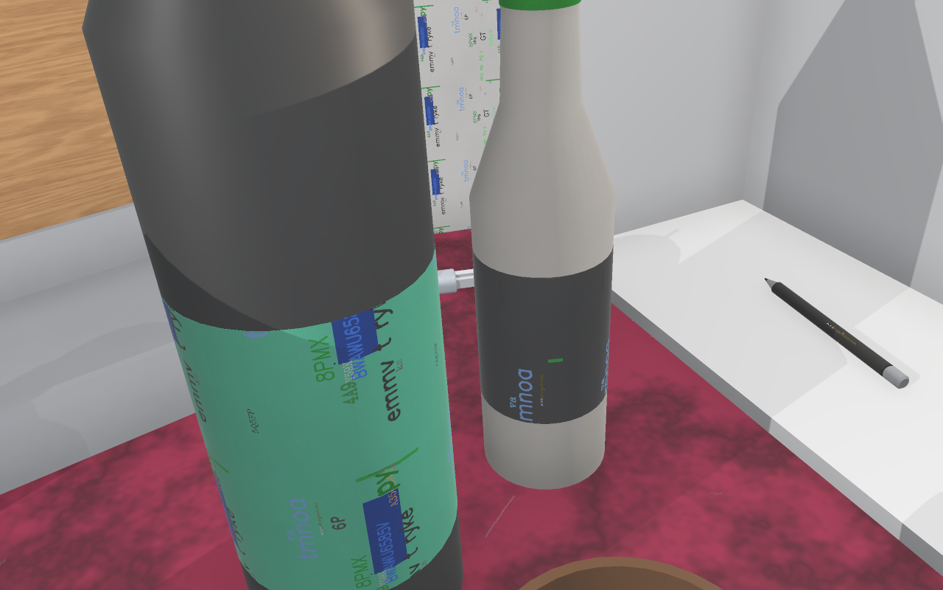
Operator: Measure the pen at 840,335 to the point at 768,150, straight line.
Robot: approx. 0.179 m
Operator: how far the point at 294,460 from the point at 210,484
Robot: approx. 0.168 m
Operator: Give me the range from the camera to the point at 210,484.
Robot: approx. 0.394 m
Operator: What's the distance between the point at 403,319 and the point at 804,32?
Robot: approx. 0.401 m
Operator: am i right that the point at 804,32 is further from camera than the pen at 840,335
Reply YES or NO.
Robot: YES
Operator: Give me the range from the camera to the point at 731,232.
Robot: approx. 0.568 m
Operator: What's the distance between the point at 813,544 and the point at 731,232?
Robot: approx. 0.272 m
Operator: Estimate depth: the point at 294,460.
Robot: approx. 0.249 m
